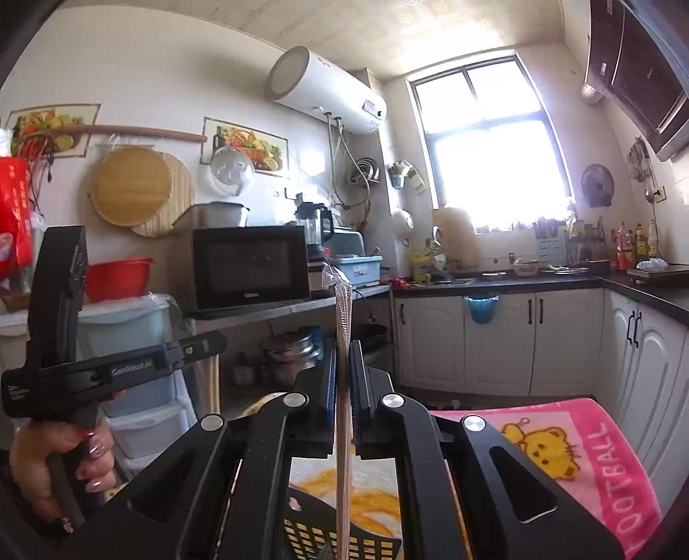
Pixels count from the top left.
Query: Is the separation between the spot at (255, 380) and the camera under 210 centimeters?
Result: Yes
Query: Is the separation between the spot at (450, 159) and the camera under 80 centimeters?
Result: No
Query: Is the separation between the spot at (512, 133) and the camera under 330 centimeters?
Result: Yes
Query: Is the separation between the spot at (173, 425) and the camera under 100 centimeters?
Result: Yes
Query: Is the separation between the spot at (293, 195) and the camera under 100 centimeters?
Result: No
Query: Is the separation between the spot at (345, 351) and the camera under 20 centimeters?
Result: Yes
